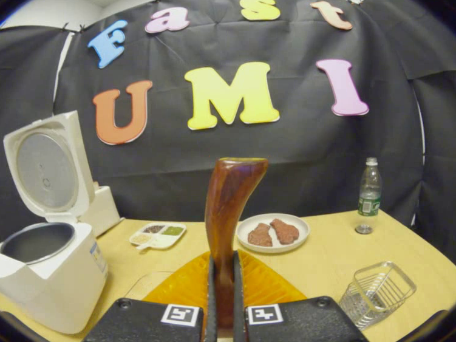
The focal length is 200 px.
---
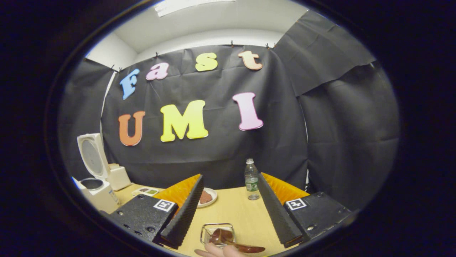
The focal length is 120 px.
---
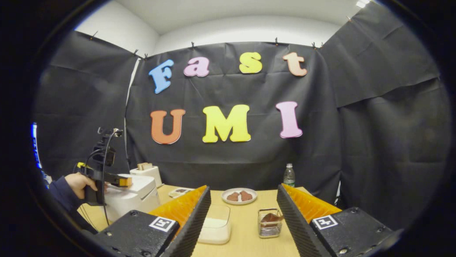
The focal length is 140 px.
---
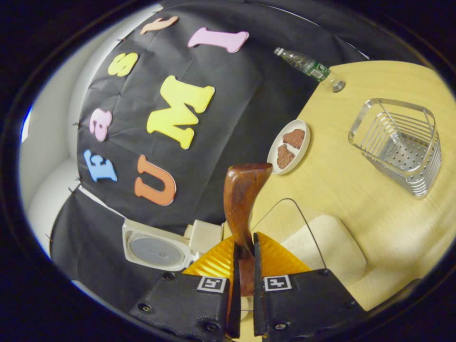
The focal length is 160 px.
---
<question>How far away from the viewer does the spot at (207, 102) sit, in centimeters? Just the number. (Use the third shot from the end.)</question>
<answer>78.4</answer>
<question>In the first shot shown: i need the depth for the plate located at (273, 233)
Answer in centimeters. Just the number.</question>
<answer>49.8</answer>
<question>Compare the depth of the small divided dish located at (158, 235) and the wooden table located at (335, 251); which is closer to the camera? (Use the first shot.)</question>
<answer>wooden table</answer>
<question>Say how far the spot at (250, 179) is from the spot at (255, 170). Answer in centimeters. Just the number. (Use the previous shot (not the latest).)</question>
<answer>7.9</answer>
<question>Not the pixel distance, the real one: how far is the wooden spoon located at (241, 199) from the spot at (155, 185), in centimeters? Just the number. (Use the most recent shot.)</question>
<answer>87.5</answer>
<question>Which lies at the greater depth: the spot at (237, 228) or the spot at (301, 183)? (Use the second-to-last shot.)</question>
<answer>spot at (301, 183)</answer>
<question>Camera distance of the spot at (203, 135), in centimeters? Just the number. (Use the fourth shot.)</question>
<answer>70.4</answer>
